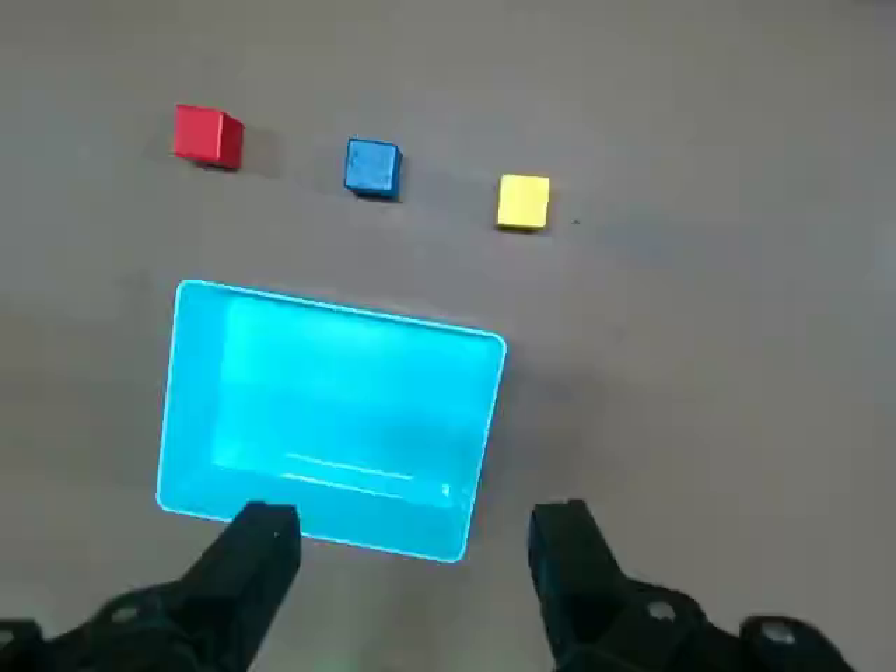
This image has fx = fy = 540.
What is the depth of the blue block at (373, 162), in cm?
52.0
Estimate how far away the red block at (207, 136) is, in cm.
52.1
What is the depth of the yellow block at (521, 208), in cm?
54.0
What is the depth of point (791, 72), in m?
0.565
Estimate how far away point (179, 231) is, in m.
0.605
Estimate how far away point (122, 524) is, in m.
0.662
